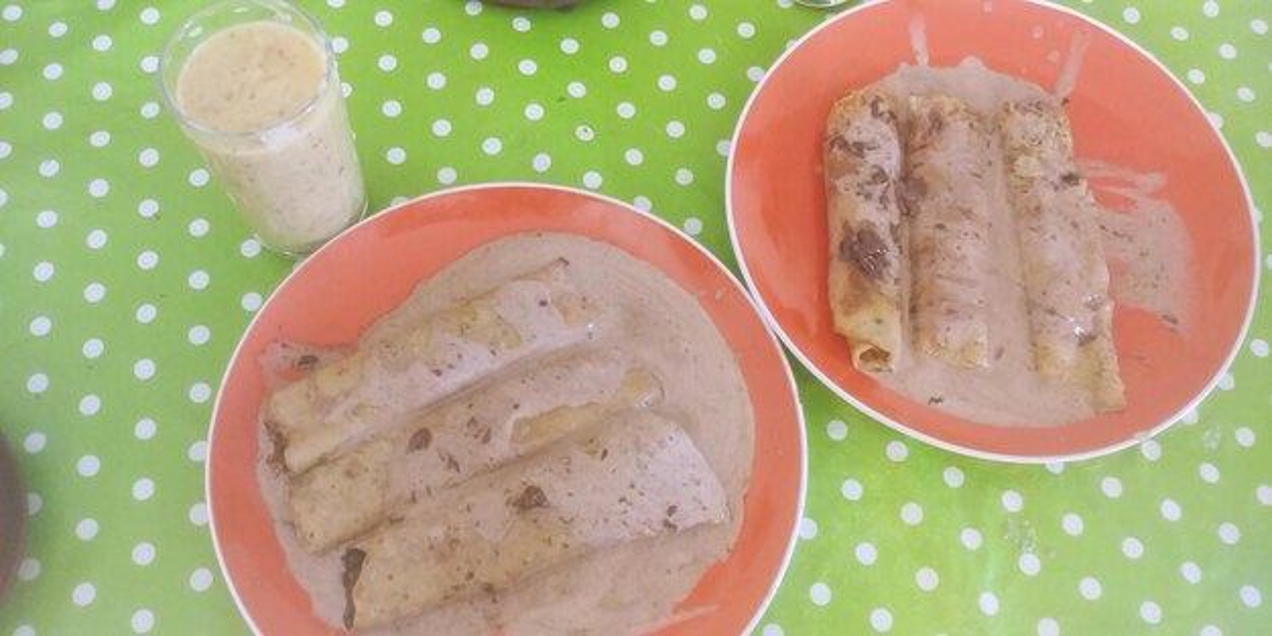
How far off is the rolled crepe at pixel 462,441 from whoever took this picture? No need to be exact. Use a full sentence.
Looking through the camera, the rolled crepe at pixel 462,441 is about 0.55 metres away.
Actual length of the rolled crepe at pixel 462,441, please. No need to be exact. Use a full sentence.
The longest side of the rolled crepe at pixel 462,441 is approximately 0.15 metres.
